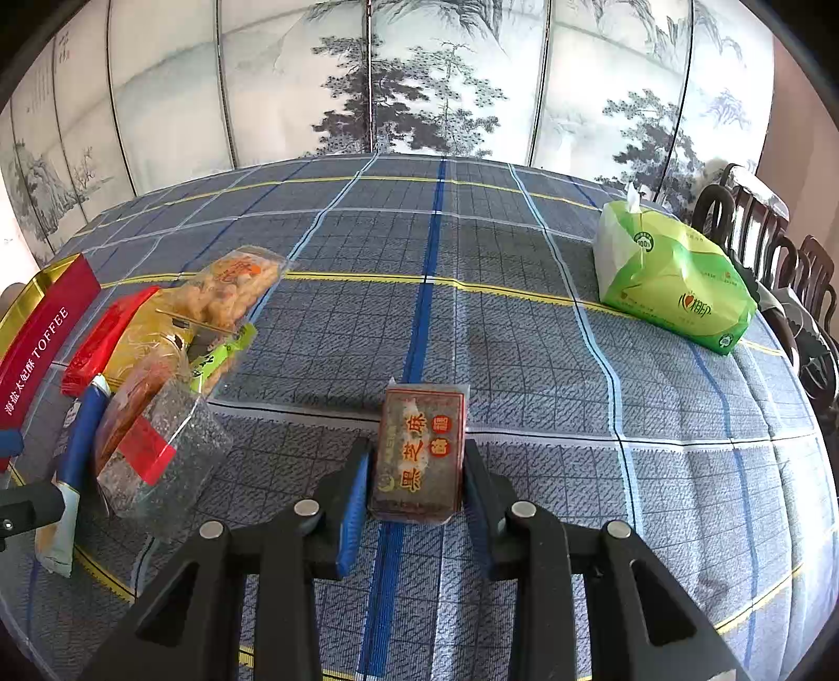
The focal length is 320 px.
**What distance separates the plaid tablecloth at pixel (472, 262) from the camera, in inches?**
roughly 8.8 in

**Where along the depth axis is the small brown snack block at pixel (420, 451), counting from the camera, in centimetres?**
roughly 10.5 cm

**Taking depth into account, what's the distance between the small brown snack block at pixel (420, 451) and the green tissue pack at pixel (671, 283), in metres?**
roughly 0.197 m

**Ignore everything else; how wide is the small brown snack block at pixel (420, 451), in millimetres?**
roughly 30 mm

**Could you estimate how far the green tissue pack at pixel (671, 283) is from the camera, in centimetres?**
roughly 16.0 cm

